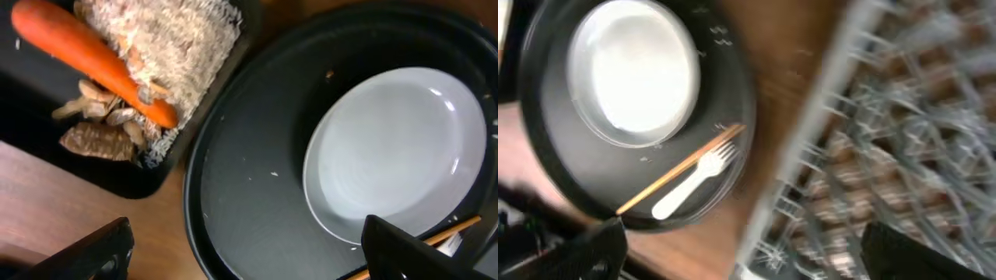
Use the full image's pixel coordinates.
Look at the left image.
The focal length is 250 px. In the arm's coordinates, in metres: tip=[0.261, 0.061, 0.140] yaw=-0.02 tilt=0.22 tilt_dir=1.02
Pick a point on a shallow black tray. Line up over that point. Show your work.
Shallow black tray: pixel (27, 102)
Where the gripper would land: (230, 135)
Offset right in the image ~ -0.169 m
Offset up in the image ~ 0.033 m
Image right, in the arm's axes = (cos(yaw), sin(yaw)) = (cos(-0.02), sin(-0.02)) = (1.000, -0.020)
Image up, in the arm's axes = (-sin(yaw), cos(yaw)) = (0.020, 1.000)
Move = offset right * image right + offset up * image up = -0.169 * (1.000, -0.020) + 0.033 * (0.020, 1.000) = (-0.168, 0.036) m
New position = tip + move = (0.261, 0.061) + (-0.168, 0.036) = (0.093, 0.097) m
Length of the move = sqrt((-0.168)**2 + 0.036**2) = 0.172 m
Already lined up (within 0.02 m)? 0.172 >= 0.02, so no
